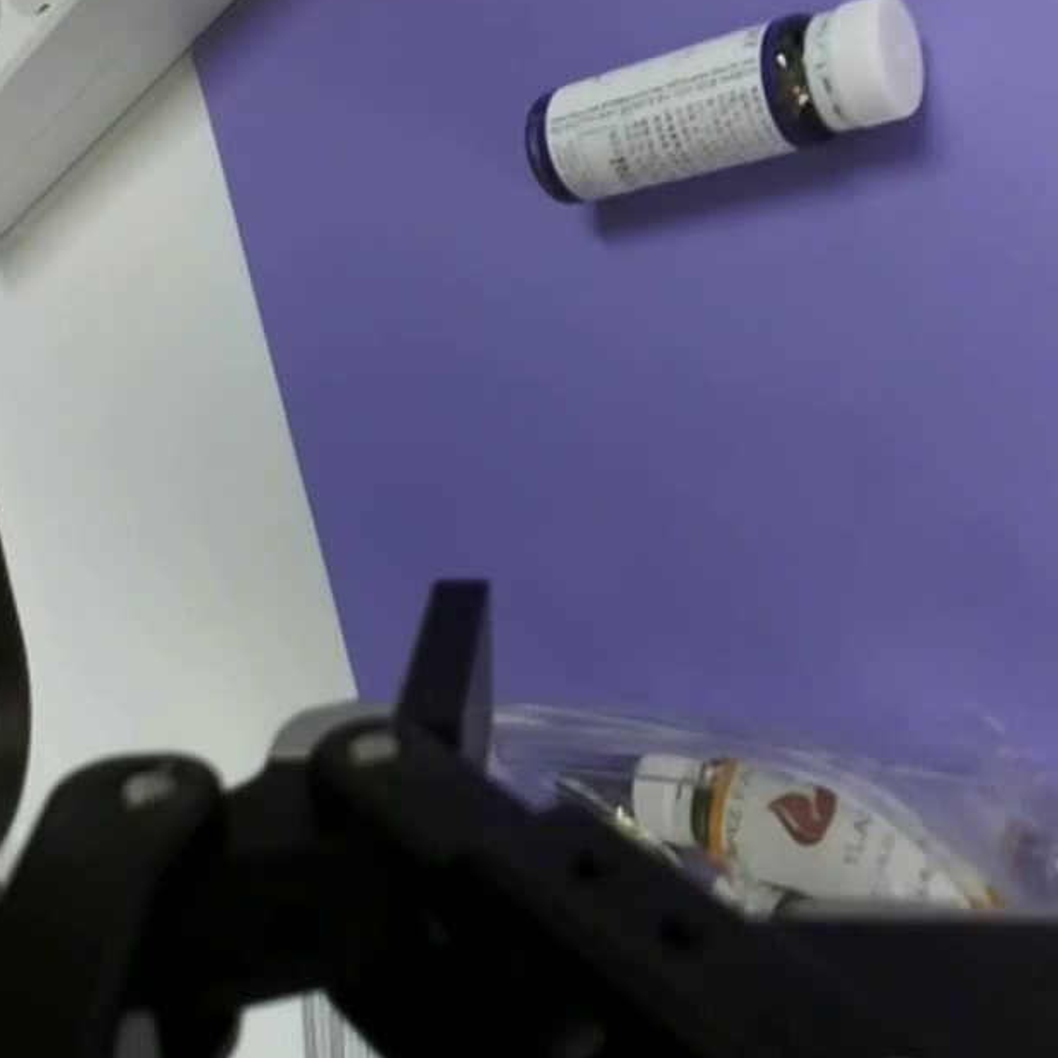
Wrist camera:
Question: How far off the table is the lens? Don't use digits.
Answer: twenty-three centimetres

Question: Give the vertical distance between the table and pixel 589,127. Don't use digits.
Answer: two centimetres

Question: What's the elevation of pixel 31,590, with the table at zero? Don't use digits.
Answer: zero centimetres

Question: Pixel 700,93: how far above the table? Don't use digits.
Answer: two centimetres

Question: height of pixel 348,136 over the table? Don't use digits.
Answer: zero centimetres

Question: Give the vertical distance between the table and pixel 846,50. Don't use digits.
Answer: two centimetres

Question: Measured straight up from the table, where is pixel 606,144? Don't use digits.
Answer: two centimetres

